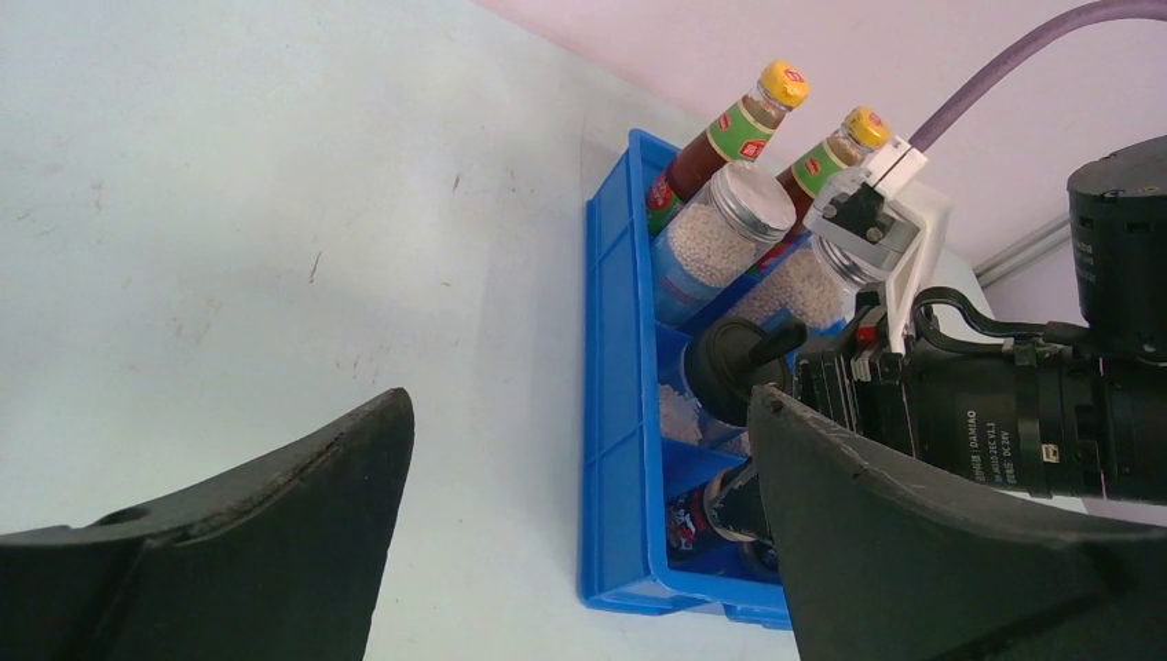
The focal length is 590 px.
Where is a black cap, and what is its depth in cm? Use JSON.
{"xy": [735, 357], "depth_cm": 33.6}
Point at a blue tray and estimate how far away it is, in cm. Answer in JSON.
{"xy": [641, 467], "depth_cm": 31.1}
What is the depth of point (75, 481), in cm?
25.8
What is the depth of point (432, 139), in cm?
47.6
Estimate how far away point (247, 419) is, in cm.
30.4
